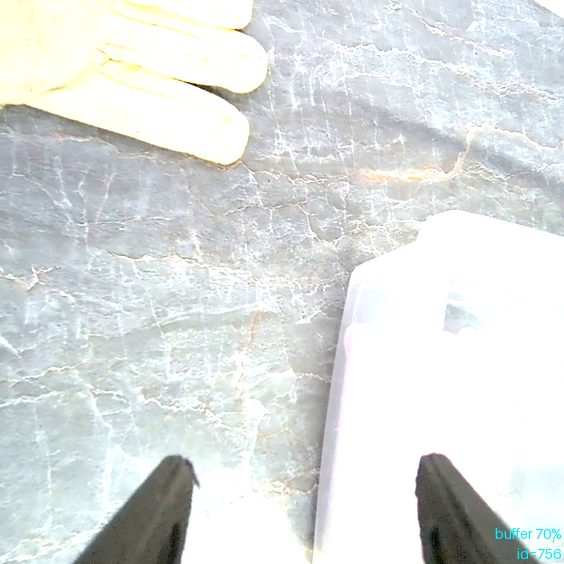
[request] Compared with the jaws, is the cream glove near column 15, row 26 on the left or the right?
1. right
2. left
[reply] 2. left
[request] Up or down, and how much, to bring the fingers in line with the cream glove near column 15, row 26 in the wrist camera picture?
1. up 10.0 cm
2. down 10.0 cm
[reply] 1. up 10.0 cm
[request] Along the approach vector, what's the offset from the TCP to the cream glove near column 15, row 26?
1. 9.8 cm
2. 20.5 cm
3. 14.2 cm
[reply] 3. 14.2 cm
